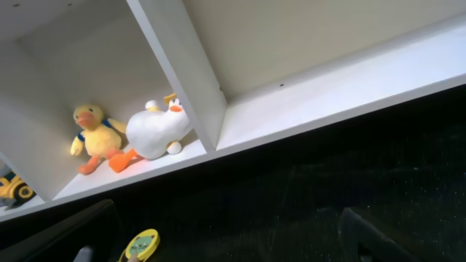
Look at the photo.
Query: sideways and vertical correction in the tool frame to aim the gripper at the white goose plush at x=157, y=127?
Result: 0.114 m left, then 0.086 m down
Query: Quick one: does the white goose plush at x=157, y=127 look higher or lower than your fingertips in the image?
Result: higher
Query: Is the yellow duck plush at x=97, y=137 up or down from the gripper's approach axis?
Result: down
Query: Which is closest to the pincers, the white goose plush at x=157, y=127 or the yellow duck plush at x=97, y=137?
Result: the white goose plush
